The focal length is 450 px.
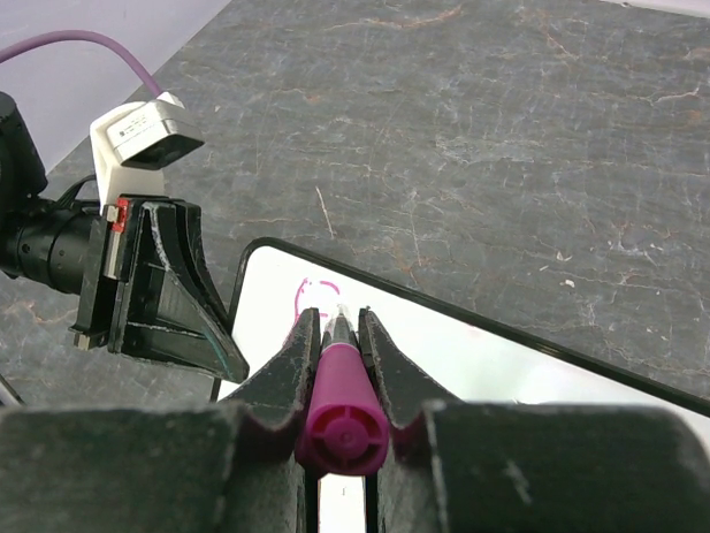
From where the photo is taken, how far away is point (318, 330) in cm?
12.6

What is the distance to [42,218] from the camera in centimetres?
28.2

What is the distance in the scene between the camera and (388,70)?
532mm

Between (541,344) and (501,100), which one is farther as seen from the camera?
(501,100)

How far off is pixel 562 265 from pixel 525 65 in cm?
24.9

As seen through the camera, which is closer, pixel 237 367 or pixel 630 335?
pixel 237 367

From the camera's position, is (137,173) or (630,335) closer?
(137,173)

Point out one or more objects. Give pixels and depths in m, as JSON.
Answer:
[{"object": "pink marker", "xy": [341, 419], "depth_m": 0.073}]

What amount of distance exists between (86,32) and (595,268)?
0.636 metres

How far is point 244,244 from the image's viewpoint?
452 millimetres

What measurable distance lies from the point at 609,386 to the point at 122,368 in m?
0.395

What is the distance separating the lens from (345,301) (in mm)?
253

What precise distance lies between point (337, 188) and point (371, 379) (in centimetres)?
38.2

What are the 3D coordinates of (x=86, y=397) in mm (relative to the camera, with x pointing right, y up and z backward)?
(-247, -121, -406)

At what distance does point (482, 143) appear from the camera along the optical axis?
45.2cm

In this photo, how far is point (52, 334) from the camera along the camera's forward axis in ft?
1.472

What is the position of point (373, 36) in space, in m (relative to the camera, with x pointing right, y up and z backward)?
(0.023, 0.291, -0.568)

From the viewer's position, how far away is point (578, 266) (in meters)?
0.373
